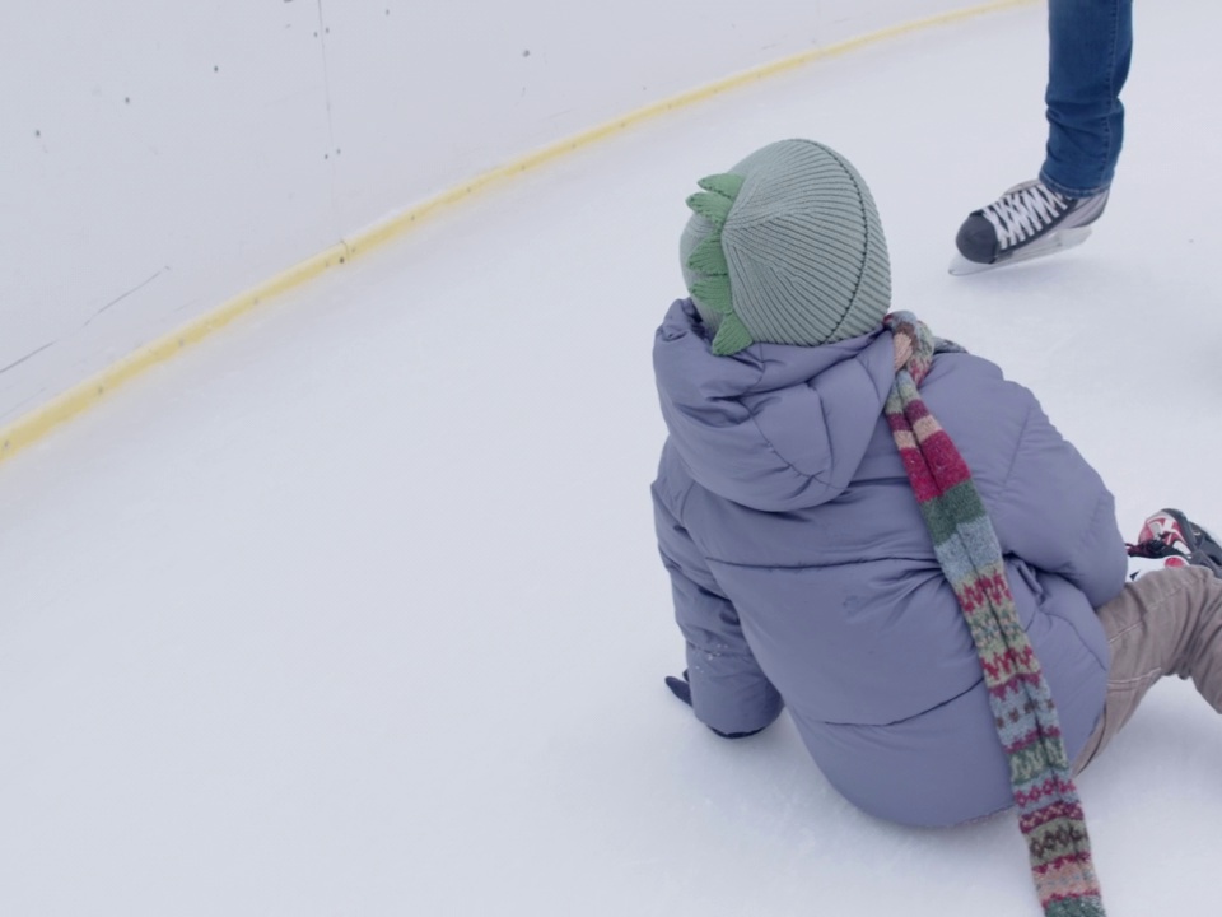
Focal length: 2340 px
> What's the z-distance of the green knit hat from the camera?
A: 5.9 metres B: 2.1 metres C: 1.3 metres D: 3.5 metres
B
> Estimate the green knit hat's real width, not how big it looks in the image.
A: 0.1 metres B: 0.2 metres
B
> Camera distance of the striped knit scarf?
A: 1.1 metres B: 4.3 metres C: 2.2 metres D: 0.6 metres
C
